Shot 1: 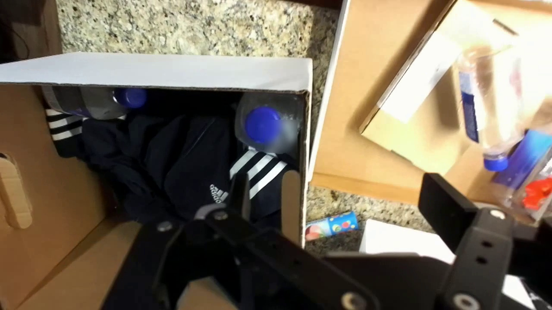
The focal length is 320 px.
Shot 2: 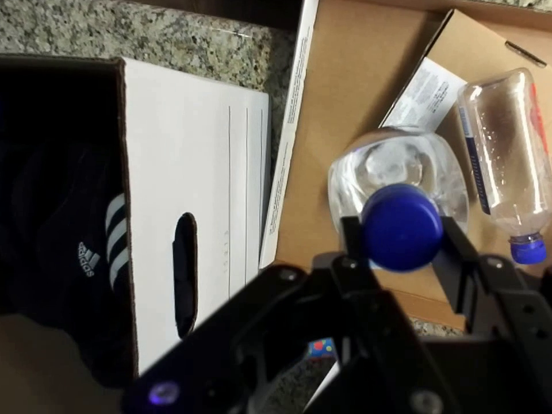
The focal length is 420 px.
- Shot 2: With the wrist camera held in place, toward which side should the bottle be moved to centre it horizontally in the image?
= left
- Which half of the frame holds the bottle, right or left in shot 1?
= left
